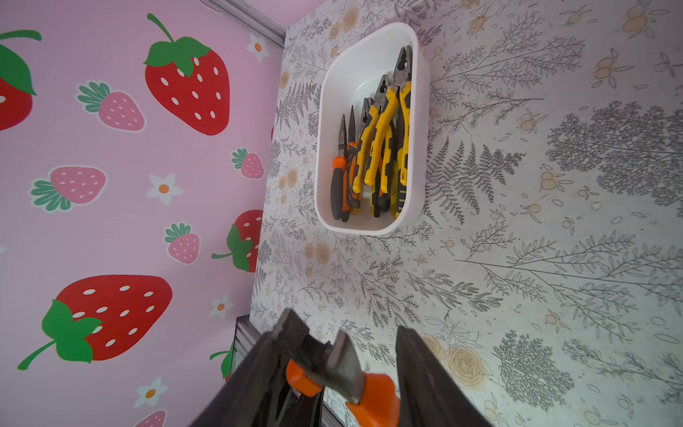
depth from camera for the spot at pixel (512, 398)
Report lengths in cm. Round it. ~24 centimeters.
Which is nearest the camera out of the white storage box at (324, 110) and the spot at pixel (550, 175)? The spot at pixel (550, 175).
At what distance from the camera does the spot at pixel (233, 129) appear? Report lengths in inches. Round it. ~24 inches.
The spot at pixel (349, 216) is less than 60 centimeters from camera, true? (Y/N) Y.
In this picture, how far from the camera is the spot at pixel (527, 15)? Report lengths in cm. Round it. ~25 centimeters.
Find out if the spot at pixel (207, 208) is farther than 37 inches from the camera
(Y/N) N.
